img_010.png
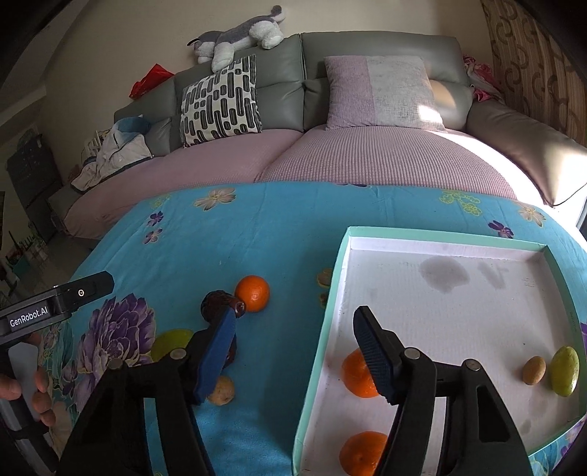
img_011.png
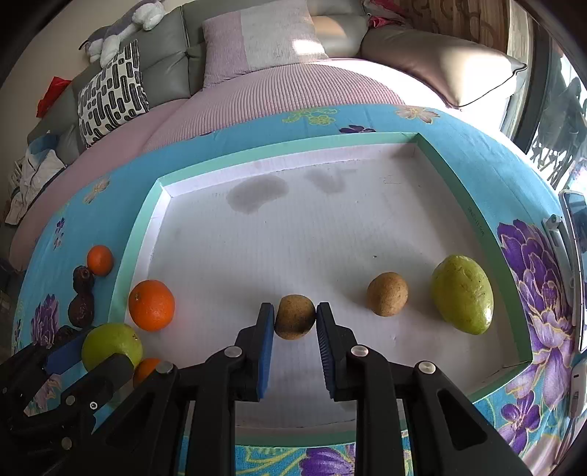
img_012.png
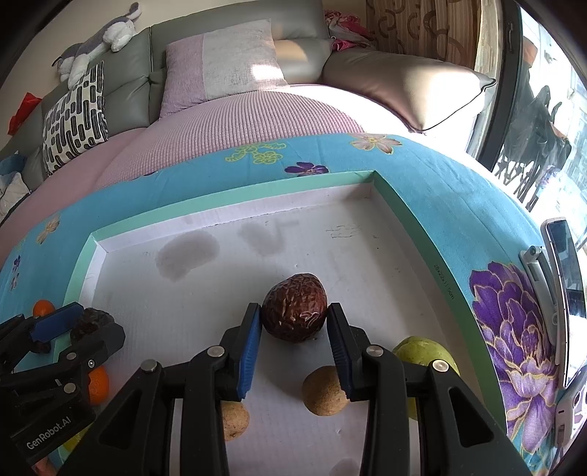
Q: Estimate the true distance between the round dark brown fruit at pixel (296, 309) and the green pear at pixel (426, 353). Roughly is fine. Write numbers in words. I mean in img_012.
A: Sixty-eight millimetres.
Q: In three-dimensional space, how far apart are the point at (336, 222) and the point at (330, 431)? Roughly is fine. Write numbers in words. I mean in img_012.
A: One hundred fifty-five millimetres.
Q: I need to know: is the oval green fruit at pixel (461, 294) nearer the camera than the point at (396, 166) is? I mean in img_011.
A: Yes.
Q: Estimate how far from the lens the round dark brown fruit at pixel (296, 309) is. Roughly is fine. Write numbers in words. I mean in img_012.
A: One hundred nine millimetres.
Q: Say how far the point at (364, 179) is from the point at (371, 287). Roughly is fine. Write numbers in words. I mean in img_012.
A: One hundred millimetres.
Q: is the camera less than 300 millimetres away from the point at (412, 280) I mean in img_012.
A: Yes.
